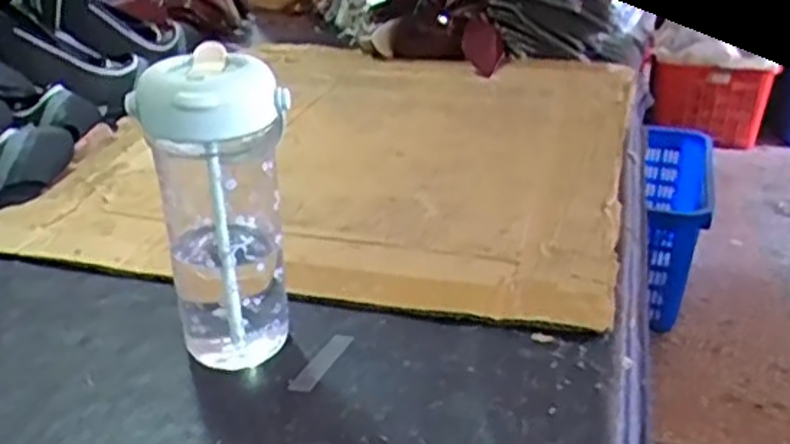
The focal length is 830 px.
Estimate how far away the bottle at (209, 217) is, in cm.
57.4
